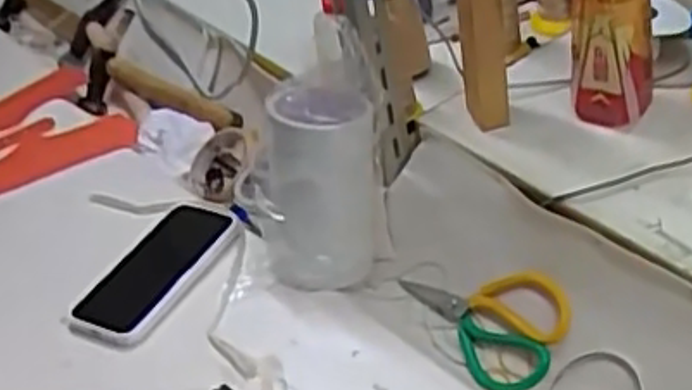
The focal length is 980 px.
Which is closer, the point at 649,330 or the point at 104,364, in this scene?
the point at 649,330

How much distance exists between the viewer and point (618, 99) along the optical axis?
0.858 meters

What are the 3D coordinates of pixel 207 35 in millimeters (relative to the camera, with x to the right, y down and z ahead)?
(-157, -186, 1173)

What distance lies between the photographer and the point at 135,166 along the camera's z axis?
1.125 metres

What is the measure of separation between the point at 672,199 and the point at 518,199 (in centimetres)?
13.2

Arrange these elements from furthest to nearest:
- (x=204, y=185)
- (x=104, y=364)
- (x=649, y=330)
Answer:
(x=204, y=185) → (x=104, y=364) → (x=649, y=330)

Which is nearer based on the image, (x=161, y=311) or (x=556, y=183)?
(x=556, y=183)

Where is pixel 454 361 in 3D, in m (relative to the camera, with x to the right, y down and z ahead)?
(0.096, 0.146, 0.857)

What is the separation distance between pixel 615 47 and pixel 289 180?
11.76 inches

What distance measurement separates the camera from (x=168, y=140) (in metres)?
1.185

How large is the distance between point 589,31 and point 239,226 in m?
0.393

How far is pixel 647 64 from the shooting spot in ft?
2.823

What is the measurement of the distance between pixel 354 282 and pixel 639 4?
1.176ft

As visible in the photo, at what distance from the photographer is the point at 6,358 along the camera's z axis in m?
0.946

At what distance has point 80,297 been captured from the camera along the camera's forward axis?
3.103ft

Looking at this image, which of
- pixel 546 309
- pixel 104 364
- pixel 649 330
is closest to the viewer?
pixel 649 330

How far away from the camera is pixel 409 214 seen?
92.9cm

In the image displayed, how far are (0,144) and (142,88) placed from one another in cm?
16.7

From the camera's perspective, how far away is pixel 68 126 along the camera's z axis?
3.975ft

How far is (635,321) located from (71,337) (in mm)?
504

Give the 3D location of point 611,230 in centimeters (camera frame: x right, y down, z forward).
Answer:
(21.3, 2.9, 77.0)

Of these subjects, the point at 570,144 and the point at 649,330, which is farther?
the point at 570,144

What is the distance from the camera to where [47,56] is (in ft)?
4.690
